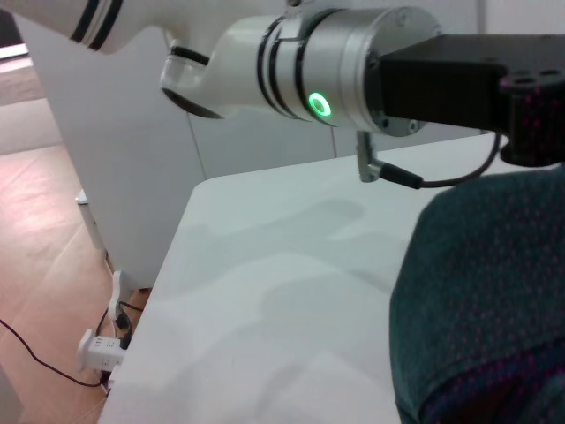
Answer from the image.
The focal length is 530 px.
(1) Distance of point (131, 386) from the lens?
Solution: About 36 cm
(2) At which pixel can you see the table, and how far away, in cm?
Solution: (265, 292), 42 cm
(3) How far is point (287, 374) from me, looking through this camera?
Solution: About 34 cm
